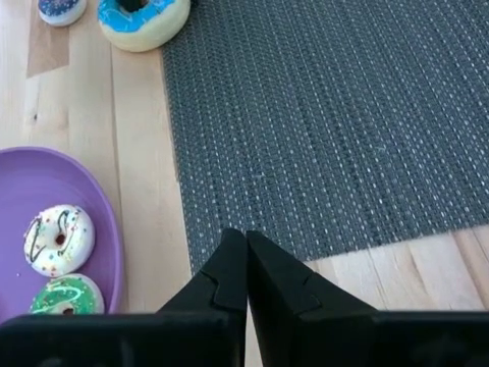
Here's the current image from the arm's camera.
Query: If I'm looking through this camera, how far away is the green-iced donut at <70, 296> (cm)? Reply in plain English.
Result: The z-distance from the camera to the green-iced donut at <70, 296> is 19.7 cm.
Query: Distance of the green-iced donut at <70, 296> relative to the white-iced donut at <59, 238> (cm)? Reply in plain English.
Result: Measured in 3D, the distance from the white-iced donut at <59, 238> to the green-iced donut at <70, 296> is 4.2 cm.
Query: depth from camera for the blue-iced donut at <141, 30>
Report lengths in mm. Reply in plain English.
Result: The camera sees the blue-iced donut at <141, 30> at a depth of 263 mm.
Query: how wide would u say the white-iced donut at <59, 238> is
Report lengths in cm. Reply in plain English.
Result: To grasp the white-iced donut at <59, 238>, the gripper must open about 4.6 cm.
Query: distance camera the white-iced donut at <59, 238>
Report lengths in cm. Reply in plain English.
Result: The white-iced donut at <59, 238> is at a depth of 21.9 cm.
